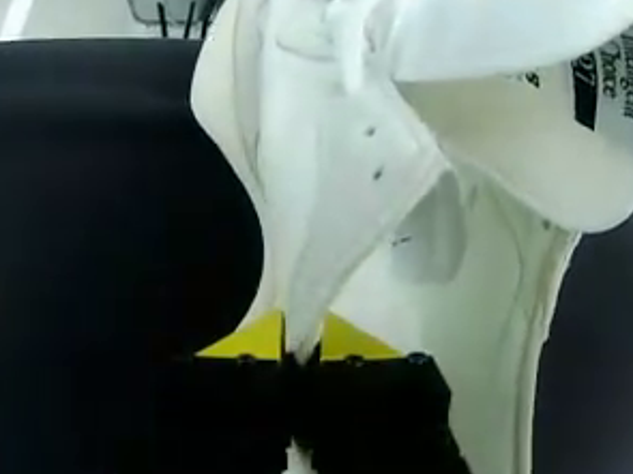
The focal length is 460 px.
Quick one: depth of the spot at (153, 267)? I need it in millimetres.
Answer: The spot at (153, 267) sits about 213 mm away.
Which one is farther, camera-wise: the spot at (76, 142) or the spot at (20, 372)?
Answer: The spot at (76, 142) is more distant.
What depth would a depth sensor at the camera report for the spot at (211, 164)? I need it in millimetres.
Answer: The camera is 228 mm from the spot at (211, 164).
